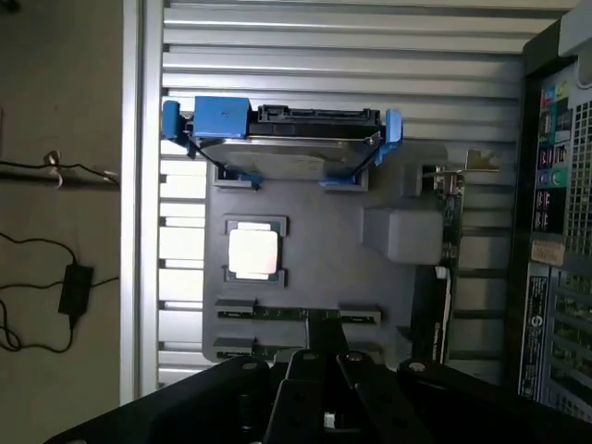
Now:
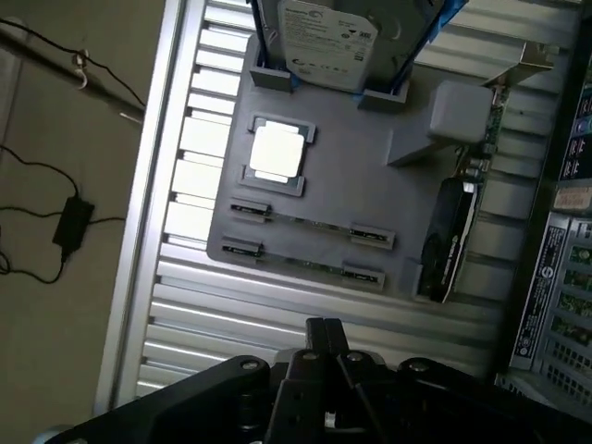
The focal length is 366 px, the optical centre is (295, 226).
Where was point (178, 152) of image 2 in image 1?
[158, 262]
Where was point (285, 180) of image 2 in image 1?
[266, 277]
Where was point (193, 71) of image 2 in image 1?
[160, 182]
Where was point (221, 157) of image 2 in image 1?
[201, 260]
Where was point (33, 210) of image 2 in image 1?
[34, 283]
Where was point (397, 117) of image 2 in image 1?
[364, 195]
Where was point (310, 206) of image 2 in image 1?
[295, 294]
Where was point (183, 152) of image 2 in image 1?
[164, 261]
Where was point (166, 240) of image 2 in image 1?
[163, 348]
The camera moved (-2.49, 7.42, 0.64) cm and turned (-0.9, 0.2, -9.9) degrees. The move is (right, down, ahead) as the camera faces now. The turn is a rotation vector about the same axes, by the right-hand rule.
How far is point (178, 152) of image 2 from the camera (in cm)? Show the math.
Match in image 1: (158, 262)
Lens distortion: small
With the camera's turn undone = (158, 262) rotated by (0.9, -0.2, 9.9) degrees = (153, 232)
Parallax in y = 232 − 152 = 80 px
Pixels from centre = 232 − 226 = 6 px
Depth = (focal length × move down − pixels from centre × move ahead) ÷ parallax = (366 × 7.42 − 6 × 0.64) ÷ 80 = (2715.72 − 3.84) ÷ 80 = 2711.88 ÷ 80 = 33.9 cm
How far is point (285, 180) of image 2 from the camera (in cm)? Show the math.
Match in image 1: (266, 277)
Lens distortion: small
With the camera's turn undone = (266, 277) rotated by (0.9, -0.2, 9.9) degrees = (257, 265)
Parallax in y = 265 − 180 = 85 px
Pixels from centre = 265 − 226 = 39 px
Depth = (focal length × move down − pixels from centre × move ahead) ÷ parallax = (366 × 7.42 − 39 × 0.64) ÷ 85 = (2715.72 − 24.96) ÷ 85 = 2690.76 ÷ 85 = 31.7 cm
